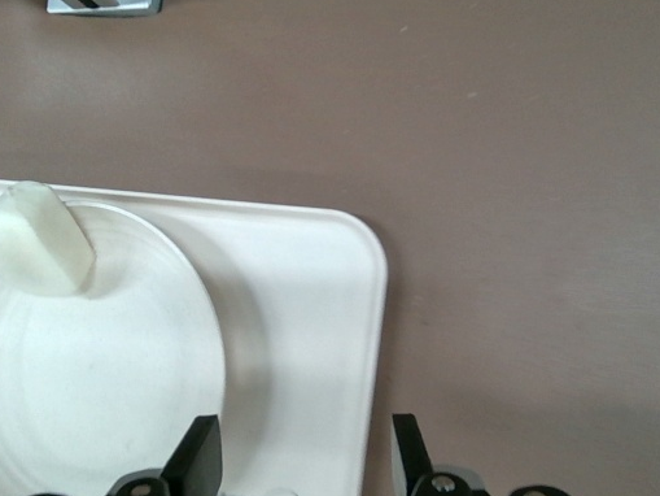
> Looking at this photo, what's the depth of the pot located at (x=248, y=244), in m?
I can't answer that: there isn't a pot in the photo.
> Work out how far the plate located at (x=62, y=383) is from the camera's viewpoint. Answer in m.
0.318 m
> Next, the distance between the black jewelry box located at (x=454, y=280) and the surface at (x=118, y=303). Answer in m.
This photo doesn't show any black jewelry box.
> How much distance separates the camera from the surface at (x=449, y=391), in m?
0.266 m
> Work out how far the surface at (x=449, y=35) is from the surface at (x=205, y=1). Answer in m.
0.159 m
